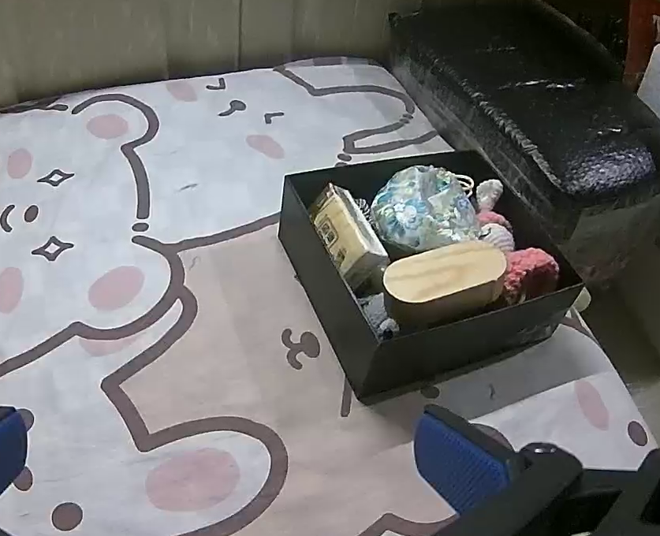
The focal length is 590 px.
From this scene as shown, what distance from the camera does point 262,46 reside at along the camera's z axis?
0.715 meters

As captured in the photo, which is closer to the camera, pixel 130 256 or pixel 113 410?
pixel 113 410

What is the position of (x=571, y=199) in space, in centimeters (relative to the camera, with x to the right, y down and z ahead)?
(23.7, -6.5, 53.7)

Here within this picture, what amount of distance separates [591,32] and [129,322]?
32.73 inches

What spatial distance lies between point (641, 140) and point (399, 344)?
0.427m

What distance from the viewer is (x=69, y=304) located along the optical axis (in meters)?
0.444

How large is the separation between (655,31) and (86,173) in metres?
0.752

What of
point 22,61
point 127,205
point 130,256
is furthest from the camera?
point 22,61

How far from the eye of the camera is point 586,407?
453 millimetres

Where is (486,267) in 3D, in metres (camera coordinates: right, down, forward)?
(0.112, 0.000, 0.411)

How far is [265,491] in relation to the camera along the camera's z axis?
0.369 meters

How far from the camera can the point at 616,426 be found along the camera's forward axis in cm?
44.7

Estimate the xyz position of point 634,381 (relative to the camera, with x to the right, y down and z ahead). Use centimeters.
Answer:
(40.7, 14.3, 69.2)

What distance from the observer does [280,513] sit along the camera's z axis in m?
0.360

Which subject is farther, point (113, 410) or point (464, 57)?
point (464, 57)

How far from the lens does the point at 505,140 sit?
58.8cm

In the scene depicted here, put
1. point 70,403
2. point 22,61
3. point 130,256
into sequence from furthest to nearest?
point 22,61 > point 130,256 > point 70,403

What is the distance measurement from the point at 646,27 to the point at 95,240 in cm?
73.6

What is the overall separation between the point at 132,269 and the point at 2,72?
1.101 feet

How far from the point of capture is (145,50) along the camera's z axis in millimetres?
652

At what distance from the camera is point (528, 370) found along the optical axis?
0.470m

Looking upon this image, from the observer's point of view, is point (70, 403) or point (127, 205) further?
point (127, 205)

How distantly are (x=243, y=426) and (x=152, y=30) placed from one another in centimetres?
48.3
